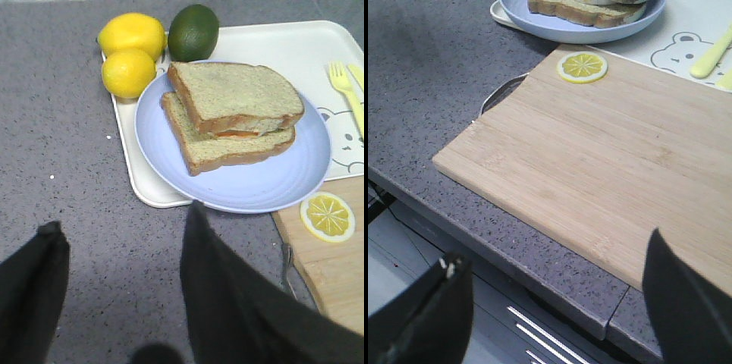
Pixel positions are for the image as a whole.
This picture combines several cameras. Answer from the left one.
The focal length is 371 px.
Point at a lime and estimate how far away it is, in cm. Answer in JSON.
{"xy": [193, 32], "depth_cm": 47.3}
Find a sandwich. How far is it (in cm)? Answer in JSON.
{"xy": [231, 144], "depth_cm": 41.8}
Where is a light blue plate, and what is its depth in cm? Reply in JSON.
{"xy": [246, 186], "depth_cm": 41.7}
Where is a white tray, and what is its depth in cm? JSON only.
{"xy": [269, 42], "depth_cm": 56.0}
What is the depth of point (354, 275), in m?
0.367
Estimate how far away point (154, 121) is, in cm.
45.5
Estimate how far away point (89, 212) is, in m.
0.399
